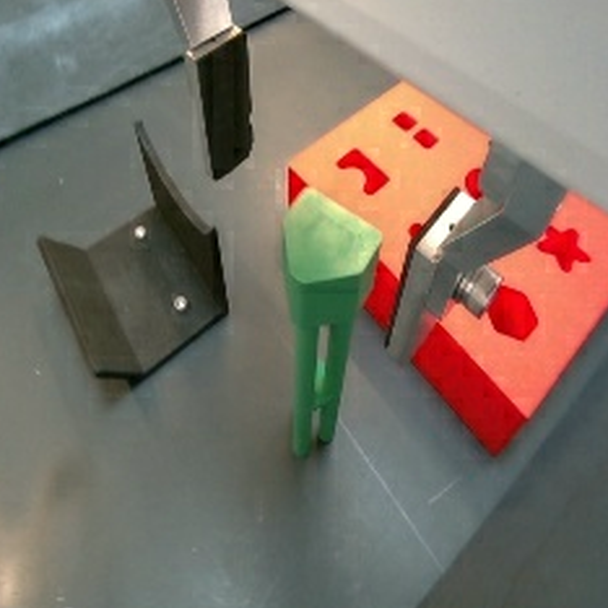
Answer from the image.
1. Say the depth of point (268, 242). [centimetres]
approx. 36.9 centimeters
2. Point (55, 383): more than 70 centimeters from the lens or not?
no
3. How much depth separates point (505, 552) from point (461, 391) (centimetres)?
approx. 4.9 centimeters
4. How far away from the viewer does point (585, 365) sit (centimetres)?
approx. 31.8 centimeters
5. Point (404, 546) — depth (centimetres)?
approx. 25.6 centimeters
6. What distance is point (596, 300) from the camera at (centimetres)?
approx. 28.6 centimeters
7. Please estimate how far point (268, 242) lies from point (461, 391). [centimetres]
approx. 18.6 centimeters
